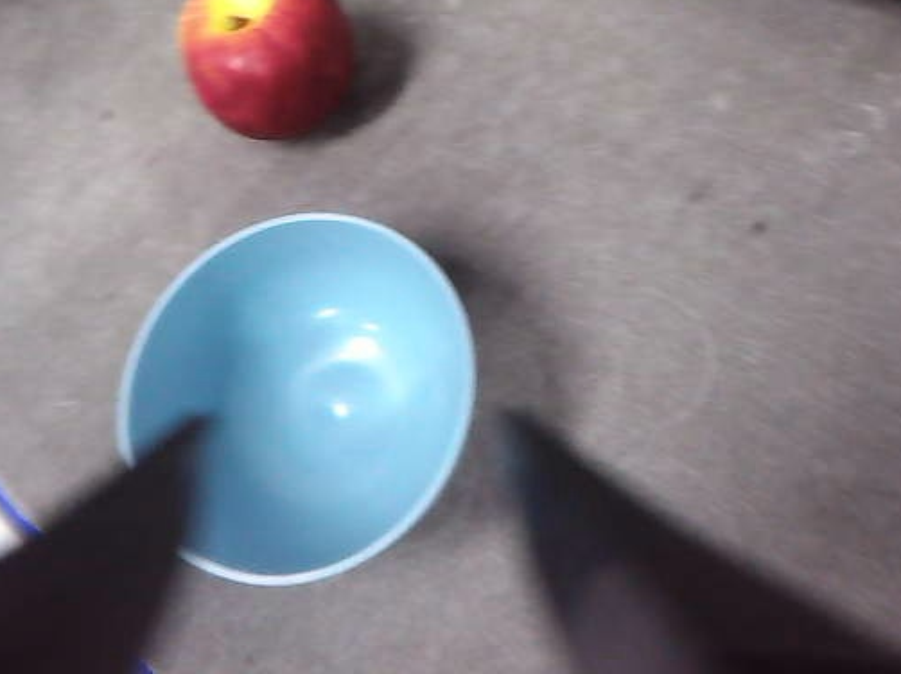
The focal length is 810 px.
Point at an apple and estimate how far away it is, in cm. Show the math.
Position in the image: (264, 29)
Edges: (196, 87), (339, 6)
Size in the image = sqrt((339 - 196)^2 + (87 - 6)^2) = 164 px
Real size: about 6.9 cm
Distance = focal length * real size / size in the image = 810 * 6.9 / 164 = 34.1 cm
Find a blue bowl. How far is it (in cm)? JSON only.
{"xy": [316, 334], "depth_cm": 31.3}
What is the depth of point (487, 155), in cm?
33.7
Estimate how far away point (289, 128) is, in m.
0.35
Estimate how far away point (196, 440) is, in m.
0.12
